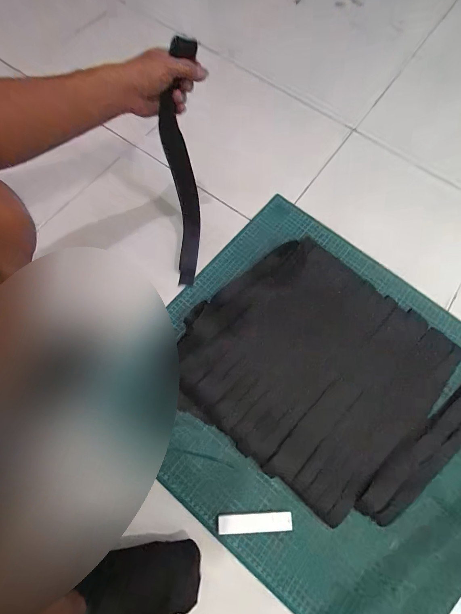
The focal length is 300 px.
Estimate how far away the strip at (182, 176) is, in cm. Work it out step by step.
Edges: (177, 35), (182, 286)
Physical size: about 44.2 cm
Size in the image = sqrt((182 - 177)^2 + (286 - 35)^2) = 251 px
Depth = focal length * physical size / size in the image = 300 * 44.2 / 251 = 52.8 cm
